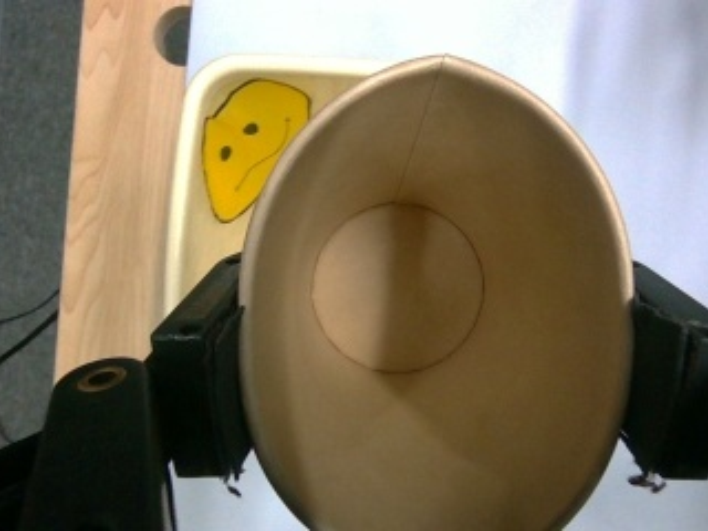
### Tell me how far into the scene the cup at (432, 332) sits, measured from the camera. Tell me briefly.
Looks like 15.1 cm.

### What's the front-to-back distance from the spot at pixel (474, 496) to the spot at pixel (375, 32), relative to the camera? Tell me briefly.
The spot at pixel (375, 32) sits 28.2 cm further back.

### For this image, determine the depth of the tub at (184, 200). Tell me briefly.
Estimated at 22.8 cm.

